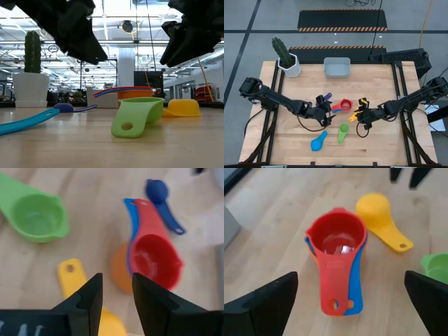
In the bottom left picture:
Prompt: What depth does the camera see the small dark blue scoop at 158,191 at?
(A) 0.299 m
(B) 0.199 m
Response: A

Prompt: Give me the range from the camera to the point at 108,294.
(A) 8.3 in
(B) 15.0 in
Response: A

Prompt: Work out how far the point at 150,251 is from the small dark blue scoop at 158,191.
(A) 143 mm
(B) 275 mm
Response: A

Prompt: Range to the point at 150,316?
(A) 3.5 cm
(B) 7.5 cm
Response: B

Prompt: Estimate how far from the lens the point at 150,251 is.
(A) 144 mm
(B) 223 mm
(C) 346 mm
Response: B

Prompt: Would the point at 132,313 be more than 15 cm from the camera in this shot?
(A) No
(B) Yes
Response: B

